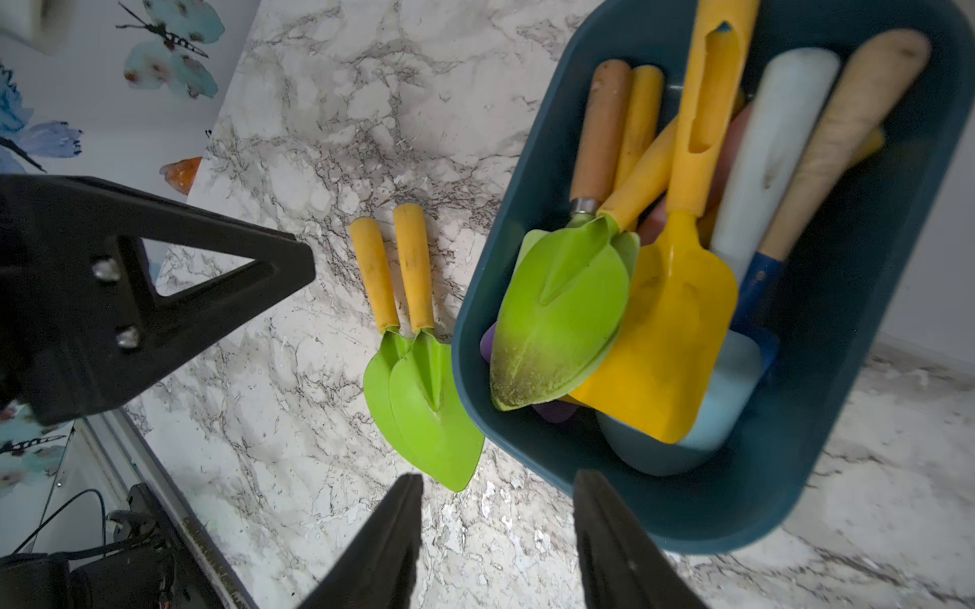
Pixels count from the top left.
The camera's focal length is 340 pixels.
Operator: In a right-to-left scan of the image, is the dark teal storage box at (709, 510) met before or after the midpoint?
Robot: before
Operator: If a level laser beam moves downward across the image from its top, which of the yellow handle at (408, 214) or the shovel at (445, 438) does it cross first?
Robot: the yellow handle
